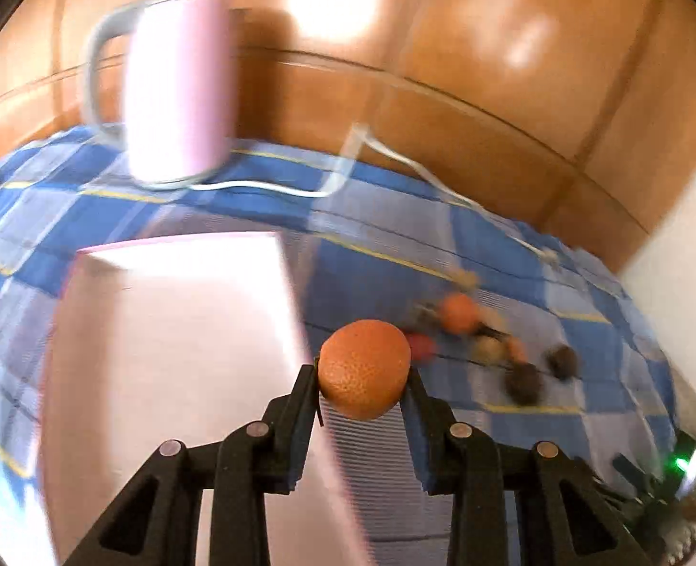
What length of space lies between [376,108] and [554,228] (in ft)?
1.448

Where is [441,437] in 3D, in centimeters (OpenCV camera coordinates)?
(2.5, 4.2, 6.9)

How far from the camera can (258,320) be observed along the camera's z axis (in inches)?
8.61

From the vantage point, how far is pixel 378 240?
335 millimetres

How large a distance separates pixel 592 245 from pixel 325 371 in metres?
0.735

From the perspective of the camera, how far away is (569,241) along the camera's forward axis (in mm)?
529

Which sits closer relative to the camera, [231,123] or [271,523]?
[271,523]

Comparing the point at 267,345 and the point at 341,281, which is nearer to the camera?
the point at 267,345

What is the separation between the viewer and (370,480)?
0.530 ft

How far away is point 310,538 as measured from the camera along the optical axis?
0.408 feet

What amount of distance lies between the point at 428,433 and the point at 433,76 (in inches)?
18.49

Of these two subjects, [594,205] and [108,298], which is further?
[594,205]

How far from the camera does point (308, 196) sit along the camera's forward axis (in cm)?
35.2

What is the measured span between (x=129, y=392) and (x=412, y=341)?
0.219m

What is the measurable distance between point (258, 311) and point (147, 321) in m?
0.093

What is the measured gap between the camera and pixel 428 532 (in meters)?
0.139

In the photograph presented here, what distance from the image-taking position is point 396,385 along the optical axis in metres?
0.098

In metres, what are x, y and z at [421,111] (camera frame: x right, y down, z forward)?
(0.114, -0.275, 0.401)

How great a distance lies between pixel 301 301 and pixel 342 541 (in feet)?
0.617

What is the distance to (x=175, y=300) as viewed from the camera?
209 mm

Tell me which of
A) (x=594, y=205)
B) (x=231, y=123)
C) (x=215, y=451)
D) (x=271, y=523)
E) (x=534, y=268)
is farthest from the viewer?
(x=594, y=205)

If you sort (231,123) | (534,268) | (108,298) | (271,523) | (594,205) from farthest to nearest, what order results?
1. (594,205)
2. (534,268)
3. (231,123)
4. (108,298)
5. (271,523)

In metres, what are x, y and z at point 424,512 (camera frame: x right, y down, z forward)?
(0.051, 0.155, 0.150)
